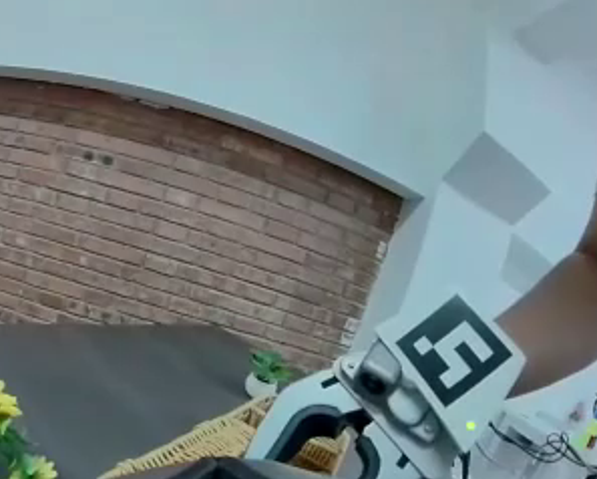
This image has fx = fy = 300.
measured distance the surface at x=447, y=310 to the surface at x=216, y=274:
90.8 centimetres.
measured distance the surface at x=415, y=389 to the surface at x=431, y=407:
1.6 centimetres.
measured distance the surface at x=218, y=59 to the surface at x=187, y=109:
18.4 centimetres.
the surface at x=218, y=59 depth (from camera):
89.7 centimetres.
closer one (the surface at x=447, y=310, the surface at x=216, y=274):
The surface at x=447, y=310.
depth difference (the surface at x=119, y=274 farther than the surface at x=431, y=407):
74.2 centimetres.
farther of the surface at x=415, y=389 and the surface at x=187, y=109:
The surface at x=187, y=109.
